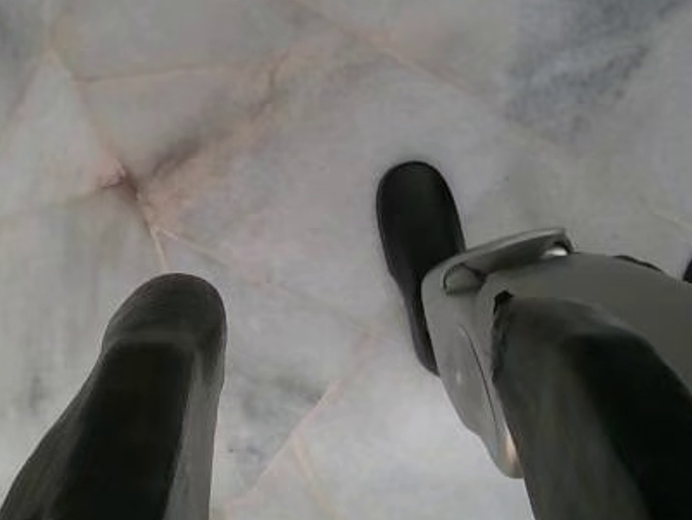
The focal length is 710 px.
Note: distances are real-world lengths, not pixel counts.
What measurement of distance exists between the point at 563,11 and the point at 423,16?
12.5cm

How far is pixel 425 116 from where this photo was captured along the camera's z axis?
24.90 inches

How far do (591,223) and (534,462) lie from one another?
0.600m

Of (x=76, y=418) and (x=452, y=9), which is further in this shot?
(x=452, y=9)

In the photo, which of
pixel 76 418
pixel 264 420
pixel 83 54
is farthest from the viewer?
pixel 264 420

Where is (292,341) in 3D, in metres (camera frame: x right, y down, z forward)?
(-0.051, 0.075, 0.651)

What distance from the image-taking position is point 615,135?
2.118ft

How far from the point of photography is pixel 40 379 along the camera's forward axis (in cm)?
64.6

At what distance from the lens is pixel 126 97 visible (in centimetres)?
61.5

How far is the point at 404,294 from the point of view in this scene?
646mm

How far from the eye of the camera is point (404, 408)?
2.180ft

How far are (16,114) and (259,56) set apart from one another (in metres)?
0.230

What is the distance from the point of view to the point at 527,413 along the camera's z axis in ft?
0.304

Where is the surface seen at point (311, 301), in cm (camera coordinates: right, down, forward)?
(-3.3, 3.8, 64.7)

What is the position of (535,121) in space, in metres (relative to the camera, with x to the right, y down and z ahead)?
(0.170, -0.126, 0.639)

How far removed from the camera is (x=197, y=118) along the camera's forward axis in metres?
0.621

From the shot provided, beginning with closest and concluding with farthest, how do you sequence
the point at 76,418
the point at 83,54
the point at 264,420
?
the point at 76,418, the point at 83,54, the point at 264,420

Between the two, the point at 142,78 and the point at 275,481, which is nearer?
the point at 142,78

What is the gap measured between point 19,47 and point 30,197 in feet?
0.448

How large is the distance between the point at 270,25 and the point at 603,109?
31.1 cm

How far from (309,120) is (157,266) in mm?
195

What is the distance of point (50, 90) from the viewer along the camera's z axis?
610 millimetres

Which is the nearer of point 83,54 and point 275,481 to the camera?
point 83,54
